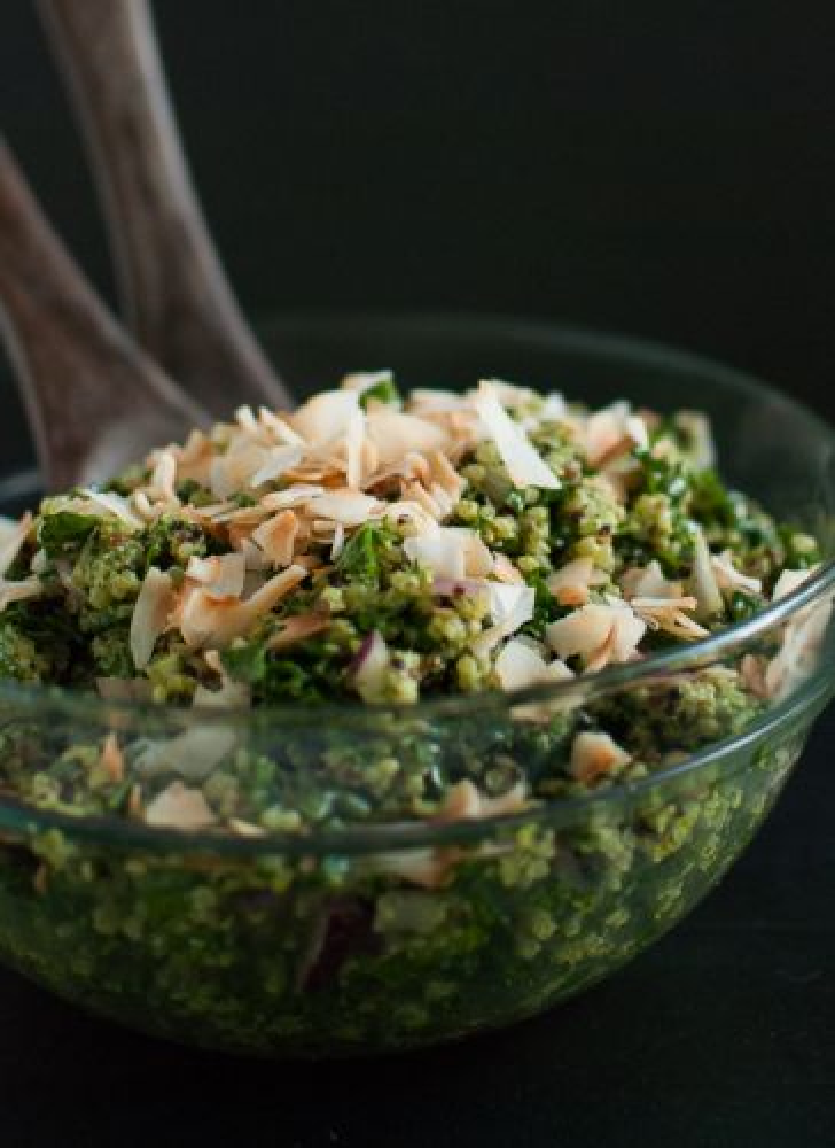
**Can you tell how much farther the camera is from the point at 492,343 than from the point at 143,685? Give it in cm. Round it.**
24 cm

**Distance from the coconut chip @ 512,441 to the toasted coconut flake @ 232,611? Give it in cm. Round it.**
9 cm

**Please determine how far apart the point at 143,685 and the point at 512,905 are. Give it in cm. Round it.**
9 cm

